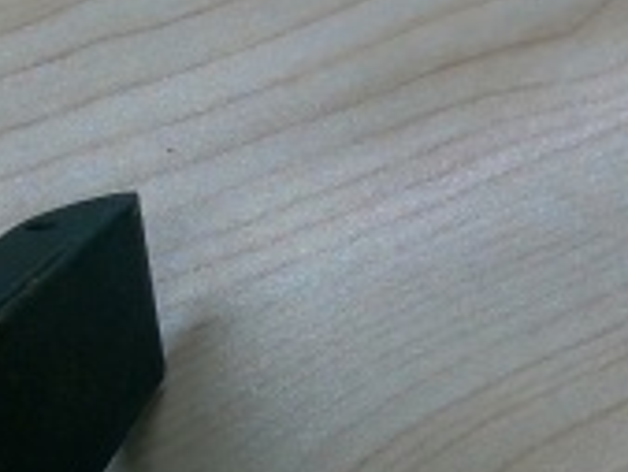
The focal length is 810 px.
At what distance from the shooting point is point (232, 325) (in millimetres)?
97

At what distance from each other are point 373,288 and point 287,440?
2.0 centimetres

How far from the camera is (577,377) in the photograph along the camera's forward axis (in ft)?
0.288

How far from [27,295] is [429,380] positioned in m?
0.044

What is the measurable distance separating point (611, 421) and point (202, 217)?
5.4cm

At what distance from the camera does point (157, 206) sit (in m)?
0.105

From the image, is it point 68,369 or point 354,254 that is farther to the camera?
point 354,254

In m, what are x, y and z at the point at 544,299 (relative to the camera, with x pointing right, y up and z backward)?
(0.027, -0.007, -0.092)

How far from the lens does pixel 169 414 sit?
0.094 metres

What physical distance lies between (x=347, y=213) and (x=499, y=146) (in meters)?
0.021

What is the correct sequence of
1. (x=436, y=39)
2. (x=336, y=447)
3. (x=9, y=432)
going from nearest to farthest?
(x=9, y=432), (x=336, y=447), (x=436, y=39)

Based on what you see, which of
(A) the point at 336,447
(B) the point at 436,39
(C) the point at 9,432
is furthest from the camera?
(B) the point at 436,39

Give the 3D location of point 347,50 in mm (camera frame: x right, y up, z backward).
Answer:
(5, 25, -111)

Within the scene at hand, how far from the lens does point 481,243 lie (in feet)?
0.317

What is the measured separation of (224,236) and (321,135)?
18mm

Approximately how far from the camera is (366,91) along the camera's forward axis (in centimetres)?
10.8

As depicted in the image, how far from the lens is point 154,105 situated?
0.366ft

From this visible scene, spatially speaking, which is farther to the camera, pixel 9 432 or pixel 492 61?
pixel 492 61

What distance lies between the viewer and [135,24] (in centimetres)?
11.8

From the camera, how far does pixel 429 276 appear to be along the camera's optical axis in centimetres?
9.6

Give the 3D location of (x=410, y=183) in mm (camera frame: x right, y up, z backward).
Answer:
(12, 7, -101)
